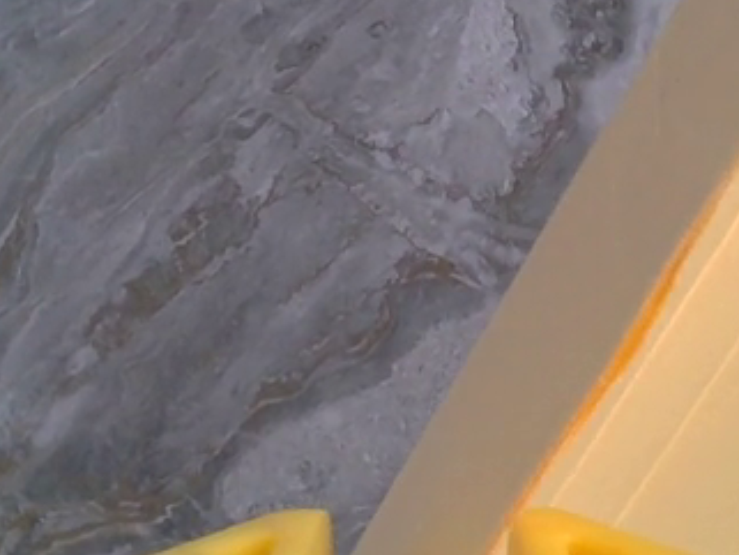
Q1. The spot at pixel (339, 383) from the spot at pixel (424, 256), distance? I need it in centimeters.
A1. Roughly 8.3 centimeters in a straight line.

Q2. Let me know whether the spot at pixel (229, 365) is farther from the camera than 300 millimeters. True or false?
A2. true

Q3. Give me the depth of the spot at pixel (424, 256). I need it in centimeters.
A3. The depth is 48.2 centimeters.

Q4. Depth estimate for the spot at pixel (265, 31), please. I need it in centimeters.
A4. Around 57.8 centimeters.

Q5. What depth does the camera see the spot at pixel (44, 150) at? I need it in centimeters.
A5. Approximately 54.9 centimeters.

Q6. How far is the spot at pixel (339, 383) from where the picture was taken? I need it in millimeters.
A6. Around 452 millimeters.

